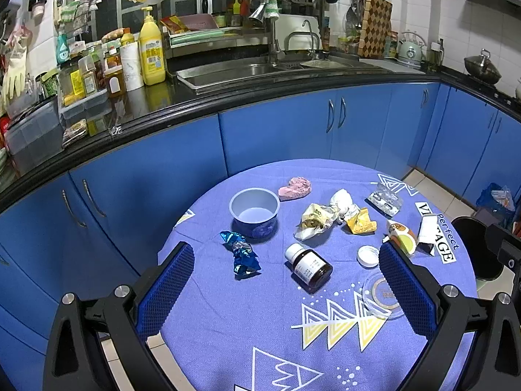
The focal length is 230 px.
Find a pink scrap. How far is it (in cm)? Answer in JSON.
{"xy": [297, 188], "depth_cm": 45.4}
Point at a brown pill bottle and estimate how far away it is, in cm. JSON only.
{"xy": [314, 270], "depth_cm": 28.6}
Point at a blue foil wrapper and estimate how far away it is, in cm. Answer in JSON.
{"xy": [245, 258], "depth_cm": 31.2}
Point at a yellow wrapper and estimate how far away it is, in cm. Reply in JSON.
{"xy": [360, 224], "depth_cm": 38.9}
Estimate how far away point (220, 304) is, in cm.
27.8
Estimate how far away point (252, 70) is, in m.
0.837
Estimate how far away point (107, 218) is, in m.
0.405
